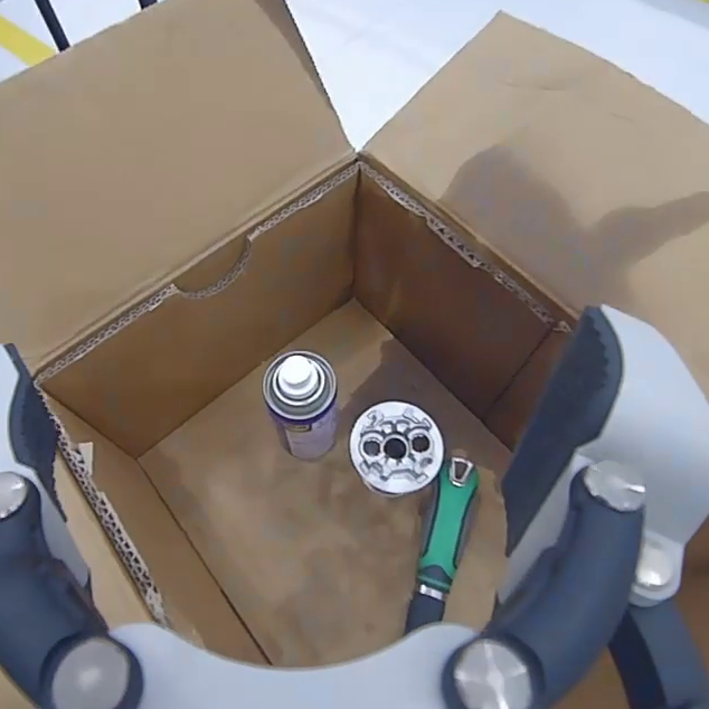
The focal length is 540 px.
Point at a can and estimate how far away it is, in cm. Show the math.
Location: (301, 386)
Endpoints: (267, 406), (336, 404)
Size in the image = sqrt((336 - 267)^2 + (406 - 404)^2) = 69 px
True size ≈ 4.0 cm
Distance from the camera = focal length * true size / size in the image = 540 * 4.0 / 69 = 31.3 cm
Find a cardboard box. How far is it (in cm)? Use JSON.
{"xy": [161, 209], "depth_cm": 28.5}
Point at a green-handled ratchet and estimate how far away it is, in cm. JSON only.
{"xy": [454, 492], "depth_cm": 34.7}
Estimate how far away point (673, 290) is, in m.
0.249
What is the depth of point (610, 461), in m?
0.076
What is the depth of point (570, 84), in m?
0.291
